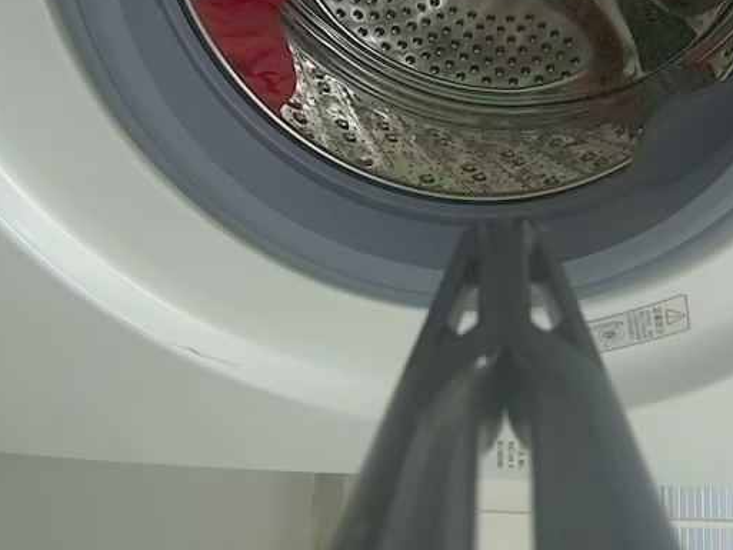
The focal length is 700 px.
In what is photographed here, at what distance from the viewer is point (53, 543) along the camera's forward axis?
2.784 ft

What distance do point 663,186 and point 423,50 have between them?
0.41 m

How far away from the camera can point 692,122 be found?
1.132 ft

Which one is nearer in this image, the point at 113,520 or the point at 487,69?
the point at 487,69

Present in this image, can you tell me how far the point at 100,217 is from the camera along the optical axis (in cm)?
39.4

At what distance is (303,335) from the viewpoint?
416 millimetres

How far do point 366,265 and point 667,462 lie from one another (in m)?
0.21

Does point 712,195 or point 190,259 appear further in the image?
point 190,259

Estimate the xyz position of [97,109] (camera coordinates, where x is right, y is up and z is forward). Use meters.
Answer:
(-0.124, 0.079, 0.354)

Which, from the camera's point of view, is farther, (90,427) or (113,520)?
(113,520)

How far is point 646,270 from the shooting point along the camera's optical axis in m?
0.34

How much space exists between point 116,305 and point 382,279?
0.471ft

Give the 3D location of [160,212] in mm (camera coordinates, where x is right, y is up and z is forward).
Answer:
(-103, 33, 385)

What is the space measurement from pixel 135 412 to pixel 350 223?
17.8 centimetres

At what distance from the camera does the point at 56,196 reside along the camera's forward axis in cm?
39.1

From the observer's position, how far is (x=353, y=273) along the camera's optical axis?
1.247 ft

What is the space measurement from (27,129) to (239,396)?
17.7 centimetres

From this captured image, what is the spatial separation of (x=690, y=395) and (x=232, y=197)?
0.863 feet

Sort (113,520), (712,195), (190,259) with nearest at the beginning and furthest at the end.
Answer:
1. (712,195)
2. (190,259)
3. (113,520)

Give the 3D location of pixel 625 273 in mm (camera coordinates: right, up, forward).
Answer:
(130, 0, 342)

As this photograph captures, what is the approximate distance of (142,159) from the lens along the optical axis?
1.201ft

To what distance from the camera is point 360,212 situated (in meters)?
0.41

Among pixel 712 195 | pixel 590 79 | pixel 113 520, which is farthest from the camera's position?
pixel 113 520
